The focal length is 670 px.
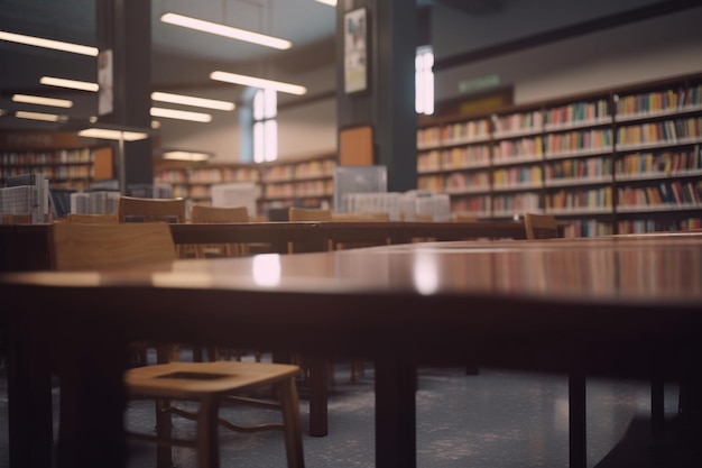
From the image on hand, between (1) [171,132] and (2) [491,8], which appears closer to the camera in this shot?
(2) [491,8]

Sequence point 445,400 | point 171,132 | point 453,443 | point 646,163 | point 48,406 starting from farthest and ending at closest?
point 171,132 → point 646,163 → point 445,400 → point 453,443 → point 48,406

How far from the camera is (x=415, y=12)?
649 cm

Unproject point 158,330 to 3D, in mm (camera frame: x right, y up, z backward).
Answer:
(-162, -81, -565)

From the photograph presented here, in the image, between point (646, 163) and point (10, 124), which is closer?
point (646, 163)

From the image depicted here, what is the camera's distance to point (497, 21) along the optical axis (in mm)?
9164

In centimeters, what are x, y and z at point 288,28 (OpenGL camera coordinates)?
(-102, 336, -1098)

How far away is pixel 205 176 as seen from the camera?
1334 cm

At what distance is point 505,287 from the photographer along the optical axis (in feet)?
1.46

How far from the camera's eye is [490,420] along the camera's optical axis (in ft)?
8.63

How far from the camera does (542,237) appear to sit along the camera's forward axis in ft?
11.8

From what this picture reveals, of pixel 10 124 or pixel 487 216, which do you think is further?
pixel 10 124

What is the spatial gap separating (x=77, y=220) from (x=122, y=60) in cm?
429

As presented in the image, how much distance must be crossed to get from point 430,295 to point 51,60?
35.4 feet

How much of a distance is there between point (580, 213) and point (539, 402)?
16.1 feet

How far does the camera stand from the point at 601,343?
41 cm

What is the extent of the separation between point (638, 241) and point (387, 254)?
2.60 ft

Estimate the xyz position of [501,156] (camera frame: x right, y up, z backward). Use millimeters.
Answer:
(1830, 939, -8125)

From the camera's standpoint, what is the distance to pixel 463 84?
383 inches

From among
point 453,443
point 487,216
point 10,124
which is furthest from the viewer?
point 10,124

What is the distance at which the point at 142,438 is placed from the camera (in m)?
1.31

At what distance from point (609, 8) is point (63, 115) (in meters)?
8.53

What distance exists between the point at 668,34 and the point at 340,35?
3759 millimetres
